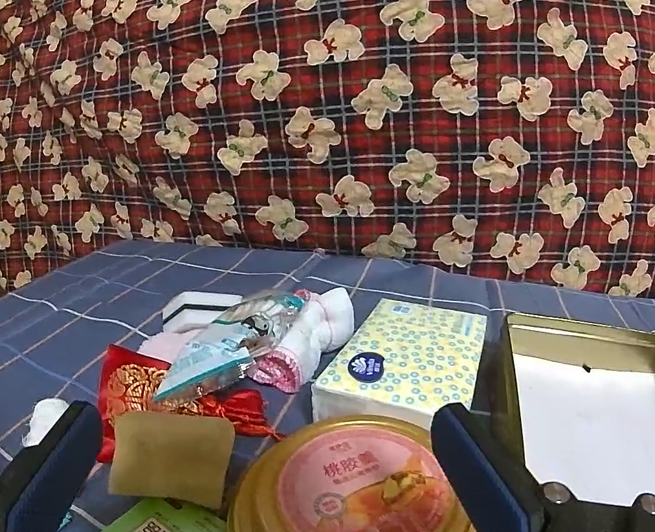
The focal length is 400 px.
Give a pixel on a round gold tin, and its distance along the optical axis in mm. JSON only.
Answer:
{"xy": [359, 510], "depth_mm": 140}

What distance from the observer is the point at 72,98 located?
555mm

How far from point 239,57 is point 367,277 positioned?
34.3 cm

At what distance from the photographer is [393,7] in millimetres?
409

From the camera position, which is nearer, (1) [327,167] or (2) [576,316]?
(2) [576,316]

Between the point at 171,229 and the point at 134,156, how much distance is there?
142mm

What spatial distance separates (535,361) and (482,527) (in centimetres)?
28.0

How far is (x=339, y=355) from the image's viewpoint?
251 mm

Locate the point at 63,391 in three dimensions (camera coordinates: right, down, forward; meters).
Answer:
(-0.214, 0.102, 0.263)

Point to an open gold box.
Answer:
(604,426)

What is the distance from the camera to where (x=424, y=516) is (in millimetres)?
136

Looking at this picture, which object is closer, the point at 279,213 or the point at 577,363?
the point at 577,363

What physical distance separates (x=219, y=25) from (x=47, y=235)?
602mm

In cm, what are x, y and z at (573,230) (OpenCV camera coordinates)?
(34.2, -5.3, 47.1)

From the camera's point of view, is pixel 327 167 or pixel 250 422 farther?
pixel 327 167

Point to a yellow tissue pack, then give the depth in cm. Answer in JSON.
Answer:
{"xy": [403, 355], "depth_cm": 24.6}

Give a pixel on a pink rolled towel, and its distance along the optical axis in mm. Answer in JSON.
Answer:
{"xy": [293, 355], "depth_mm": 282}

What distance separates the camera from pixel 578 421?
0.24 m

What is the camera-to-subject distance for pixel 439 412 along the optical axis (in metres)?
0.10

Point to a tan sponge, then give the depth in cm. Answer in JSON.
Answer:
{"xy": [171, 460], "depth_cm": 15.8}

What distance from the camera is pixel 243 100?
497 mm

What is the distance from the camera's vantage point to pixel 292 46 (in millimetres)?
460
